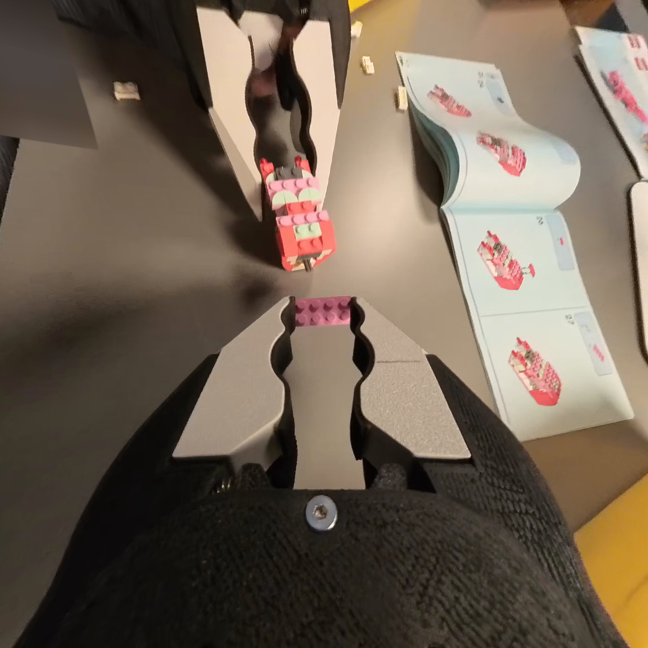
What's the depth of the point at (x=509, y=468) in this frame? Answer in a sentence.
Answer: The point at (x=509, y=468) lies at roughly 0.061 meters from the camera.
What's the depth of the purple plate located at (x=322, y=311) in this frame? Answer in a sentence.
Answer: The purple plate located at (x=322, y=311) lies at roughly 0.152 meters from the camera.
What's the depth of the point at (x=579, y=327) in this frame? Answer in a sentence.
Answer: The point at (x=579, y=327) lies at roughly 0.234 meters from the camera.
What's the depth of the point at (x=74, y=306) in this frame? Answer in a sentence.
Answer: The point at (x=74, y=306) lies at roughly 0.165 meters from the camera.
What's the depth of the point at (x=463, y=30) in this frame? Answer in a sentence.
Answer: The point at (x=463, y=30) lies at roughly 0.317 meters from the camera.
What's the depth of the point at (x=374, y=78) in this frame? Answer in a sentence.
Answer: The point at (x=374, y=78) lies at roughly 0.268 meters from the camera.
